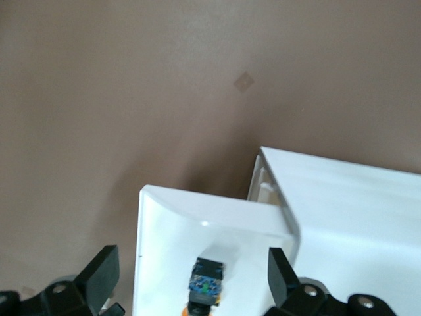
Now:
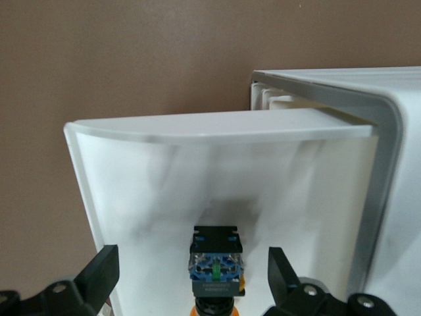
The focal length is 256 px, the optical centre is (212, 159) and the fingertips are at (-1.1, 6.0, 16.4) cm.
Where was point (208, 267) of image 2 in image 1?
[201, 284]
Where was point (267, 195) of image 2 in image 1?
[244, 249]
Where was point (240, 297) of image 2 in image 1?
[215, 307]
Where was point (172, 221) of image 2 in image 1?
[184, 251]
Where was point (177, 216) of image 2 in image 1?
[189, 249]
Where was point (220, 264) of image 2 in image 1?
[208, 284]
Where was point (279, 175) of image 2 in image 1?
[253, 241]
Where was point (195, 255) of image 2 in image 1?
[195, 275]
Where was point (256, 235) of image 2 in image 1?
[233, 271]
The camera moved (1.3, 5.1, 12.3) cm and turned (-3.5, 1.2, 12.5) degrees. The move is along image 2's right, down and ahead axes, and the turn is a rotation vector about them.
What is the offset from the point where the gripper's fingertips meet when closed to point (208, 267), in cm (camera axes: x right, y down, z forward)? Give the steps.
Match in image 1: (201, 284)
Lens distortion: small
With the camera's turn undone = (201, 284) rotated by (3.5, -1.2, -12.5) degrees = (221, 265)
Shift in x = 221 - 208 = 13 px
Pixels from centre = 221 - 212 = 9 px
Depth = (focal length * move right - pixels from centre * move ahead) / shift = (256 * 1.3 - 9 * 12.3) / 13 = (332.8 - 110.7) / 13 = 222.1 / 13 = 17.1 cm
Right of the camera = (x - centre x) * depth / focal length = (208 - 212) * 17.1 / 256 = -0.3 cm
Down from the camera = (y - centre y) * depth / focal length = (267 - 159) * 17.1 / 256 = 7.2 cm
Offset = (right, down, depth) - fingertips = (-0.3, 7.2, 17.1) - (-1.1, 6.0, 16.4) = (0.8, 1.2, 0.7) cm
Between the fingers? maybe
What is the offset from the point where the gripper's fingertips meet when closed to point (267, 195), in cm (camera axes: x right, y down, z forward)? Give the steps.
Match in image 1: (244, 249)
Lens distortion: small, but the point shifts too little to triangulate reliably
Depth ~ 17.2 cm
Right of the camera = (x - centre x) * depth / focal length = (267 - 212) * 17.2 / 256 = 3.7 cm
Down from the camera = (y - centre y) * depth / focal length = (195 - 159) * 17.2 / 256 = 2.4 cm
Offset = (right, down, depth) - fingertips = (3.7, 2.4, 17.2) - (-1.1, 6.0, 16.4) = (4.8, -3.6, 0.8) cm
Between the fingers? no
